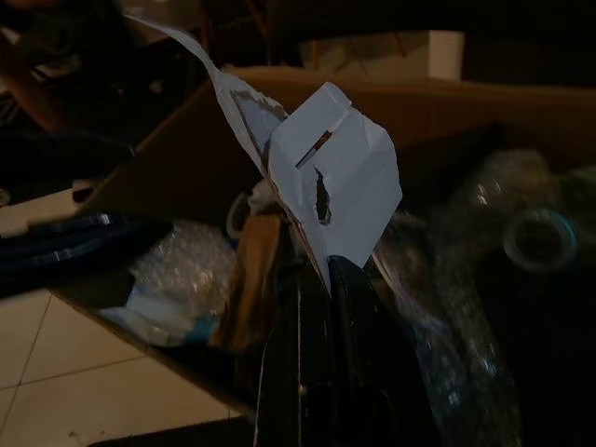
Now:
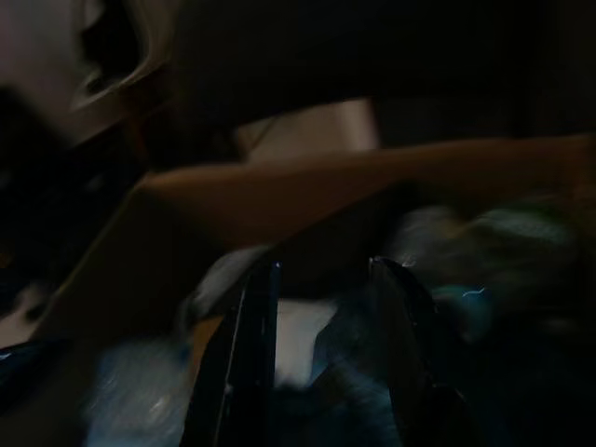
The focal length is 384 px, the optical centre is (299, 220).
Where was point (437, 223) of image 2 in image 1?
[521, 166]
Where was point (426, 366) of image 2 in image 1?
on the gripper
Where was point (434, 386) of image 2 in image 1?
on the gripper
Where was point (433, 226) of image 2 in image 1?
[516, 168]
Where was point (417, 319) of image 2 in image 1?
on the gripper
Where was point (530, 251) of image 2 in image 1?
out of view
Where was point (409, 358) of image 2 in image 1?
on the gripper
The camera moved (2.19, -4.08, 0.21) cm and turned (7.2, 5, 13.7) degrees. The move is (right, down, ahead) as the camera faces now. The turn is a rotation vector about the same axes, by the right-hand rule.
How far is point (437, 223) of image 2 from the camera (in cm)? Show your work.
Match in image 1: (521, 166)
Lens distortion: small
Without the rotation = (521, 166) rotated by (-7.2, -5, -13.7) degrees = (463, 171)
Disparity in y = 171 - 223 = -52 px
Pixels from centre = 171 - 220 = -49 px
Depth = (focal length * move down - pixels from centre * move ahead) / disparity = (384 * (-4.08) - (-49) * 0.21) / (-52) = (-1566.72 - (-10.29)) / (-52) = -1556.43 / (-52) = 29.9 cm
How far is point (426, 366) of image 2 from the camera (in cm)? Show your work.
Match in image 1: it moves with the camera, so can't triangulate
Depth ~ 7.0 cm
